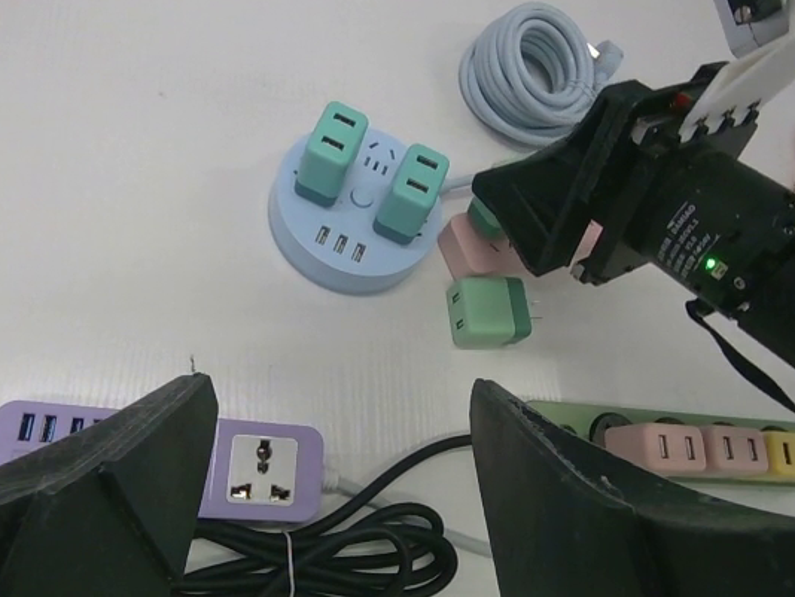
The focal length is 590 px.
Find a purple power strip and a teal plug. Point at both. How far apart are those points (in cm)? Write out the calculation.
Purple power strip: pixel (23, 428), depth ≈ 27.0 cm
Teal plug: pixel (334, 142), depth ≈ 31.8 cm
Offset in the image plane ≈ 20.6 cm
Depth offset = 31.8 − 27.0 = 4.8 cm
Straight-line distance = √(offset in the image plane² + depth offset²) = √(20.6² + 4.8²) = 21.2 cm
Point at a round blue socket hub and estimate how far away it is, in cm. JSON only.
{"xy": [331, 243], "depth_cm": 34.7}
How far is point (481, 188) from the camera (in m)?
0.337
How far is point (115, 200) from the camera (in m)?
0.349
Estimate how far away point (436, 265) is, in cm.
39.7
